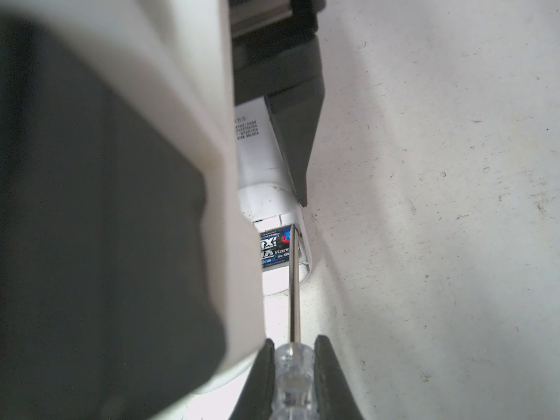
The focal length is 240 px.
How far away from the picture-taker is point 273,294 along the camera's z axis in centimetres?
15.1

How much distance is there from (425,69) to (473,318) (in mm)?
173

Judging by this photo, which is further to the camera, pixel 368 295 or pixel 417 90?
pixel 417 90

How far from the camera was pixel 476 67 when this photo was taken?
0.604 feet

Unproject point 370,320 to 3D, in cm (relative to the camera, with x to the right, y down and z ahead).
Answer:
(5.8, 6.6, 14.5)

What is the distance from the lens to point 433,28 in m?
0.20

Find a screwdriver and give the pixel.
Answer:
[294, 291]

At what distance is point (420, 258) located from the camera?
152mm

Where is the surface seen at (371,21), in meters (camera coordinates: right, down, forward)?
(0.076, -0.147, 0.199)

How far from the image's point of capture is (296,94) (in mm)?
84

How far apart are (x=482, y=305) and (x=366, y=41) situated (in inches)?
7.90

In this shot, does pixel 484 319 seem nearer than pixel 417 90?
Yes

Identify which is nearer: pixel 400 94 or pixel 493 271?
pixel 493 271

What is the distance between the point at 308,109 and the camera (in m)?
0.09

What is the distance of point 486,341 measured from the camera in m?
0.14

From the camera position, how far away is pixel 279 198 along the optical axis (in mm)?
161

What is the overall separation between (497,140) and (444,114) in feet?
0.13

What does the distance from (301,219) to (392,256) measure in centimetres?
6.4
